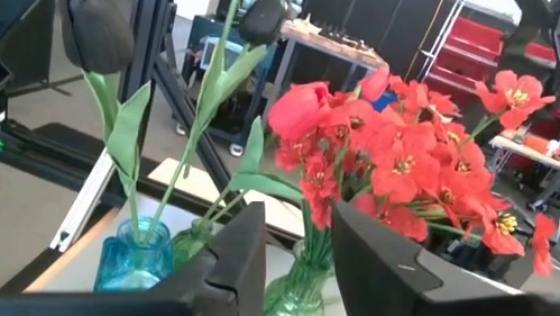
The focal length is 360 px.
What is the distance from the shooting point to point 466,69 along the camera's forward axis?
3735mm

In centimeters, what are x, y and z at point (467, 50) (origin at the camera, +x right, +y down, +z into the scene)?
(187.8, -108.3, 368.3)

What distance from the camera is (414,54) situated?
3.82 meters

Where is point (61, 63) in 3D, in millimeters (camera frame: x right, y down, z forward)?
(-1826, -785, 2919)

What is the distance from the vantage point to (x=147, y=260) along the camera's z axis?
0.31 meters

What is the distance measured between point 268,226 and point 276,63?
2117 millimetres

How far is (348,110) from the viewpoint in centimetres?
24.0

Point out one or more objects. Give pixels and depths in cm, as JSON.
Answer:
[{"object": "blue vase", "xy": [135, 255], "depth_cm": 30.7}, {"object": "green vase", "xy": [297, 300], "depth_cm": 36.3}]

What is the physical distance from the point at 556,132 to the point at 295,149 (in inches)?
161.34

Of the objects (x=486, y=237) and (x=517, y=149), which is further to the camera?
(x=517, y=149)

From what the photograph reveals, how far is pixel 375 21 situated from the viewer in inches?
149.82

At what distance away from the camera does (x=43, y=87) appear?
104.46 inches

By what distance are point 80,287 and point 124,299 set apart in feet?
1.39

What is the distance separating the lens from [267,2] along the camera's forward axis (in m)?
0.31

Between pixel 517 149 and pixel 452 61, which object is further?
pixel 452 61

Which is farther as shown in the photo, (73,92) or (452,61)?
(452,61)

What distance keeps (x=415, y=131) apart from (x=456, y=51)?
402.4cm

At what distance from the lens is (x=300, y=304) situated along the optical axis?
0.36 metres
